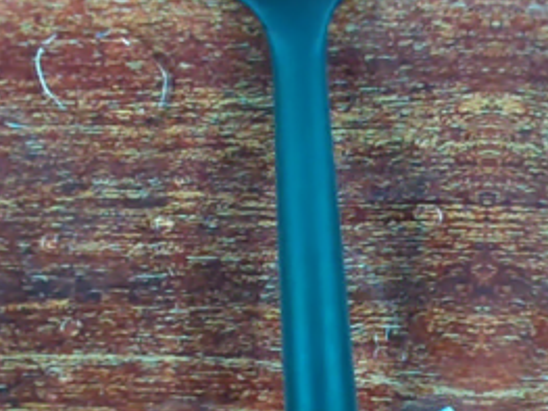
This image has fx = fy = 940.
How far does the camera sit from point (209, 3), in inches? 11.7 in
What distance separates point (386, 303) from the camera, in inches? 11.6 in
the depth at point (157, 222), in inches? 11.7 in
How far off is point (501, 374) from whoever took this picture, in inches? 11.5 in
How far apart are point (36, 105) and point (386, 303) in real space, point to point, in inches? 4.9 in
Camera distance of point (51, 132), in inches? 11.8 in
